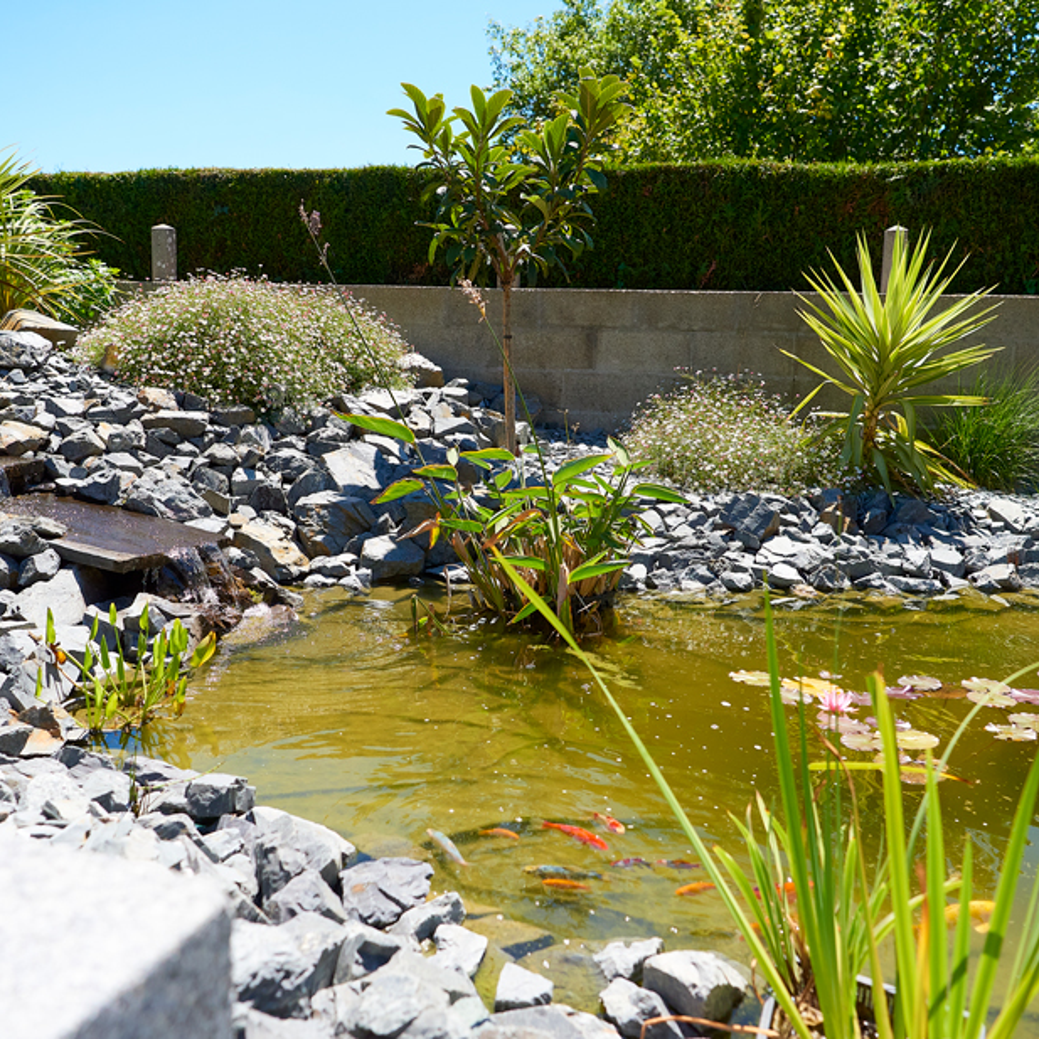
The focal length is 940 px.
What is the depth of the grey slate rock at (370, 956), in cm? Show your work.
Edges: (340, 948), (418, 948)
Real size ~ 15.7 cm
Apparent size = 418 - 340 = 78 px
Depth = focal length * real size / apparent size = 940 * 15.7 / 78 = 189.2 cm
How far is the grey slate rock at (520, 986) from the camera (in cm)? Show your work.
Edges: (496, 987), (553, 987)
Real size ~ 11.1 cm
Apparent size = 553 - 496 = 57 px
Depth = focal length * real size / apparent size = 940 * 11.1 / 57 = 183.1 cm
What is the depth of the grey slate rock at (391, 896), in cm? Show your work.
Edges: (339, 874), (433, 874)
Real size ~ 21.8 cm
Apparent size = 433 - 339 = 94 px
Depth = focal length * real size / apparent size = 940 * 21.8 / 94 = 218.0 cm
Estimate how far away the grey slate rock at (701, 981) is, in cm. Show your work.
Edges: (643, 968), (747, 988)
Real size ~ 20.8 cm
Apparent size = sqrt((747 - 643)**2 + (988 - 968)**2) = 106 px
Depth = focal length * real size / apparent size = 940 * 20.8 / 106 = 184.5 cm
